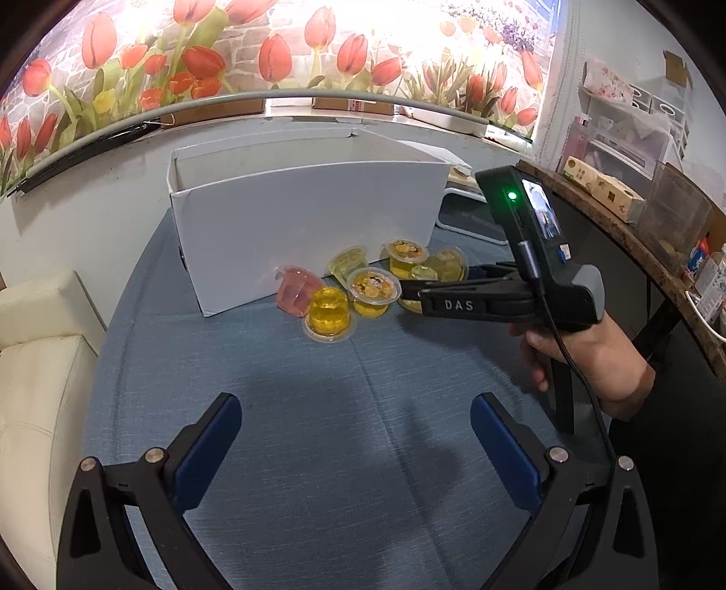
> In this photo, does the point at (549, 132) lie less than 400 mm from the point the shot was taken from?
no
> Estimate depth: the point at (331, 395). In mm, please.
195 mm
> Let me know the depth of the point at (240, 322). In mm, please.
231 mm
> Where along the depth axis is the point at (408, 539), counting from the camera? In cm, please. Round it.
13 cm
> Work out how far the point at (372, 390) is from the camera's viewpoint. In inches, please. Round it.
8 in
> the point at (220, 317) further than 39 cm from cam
no
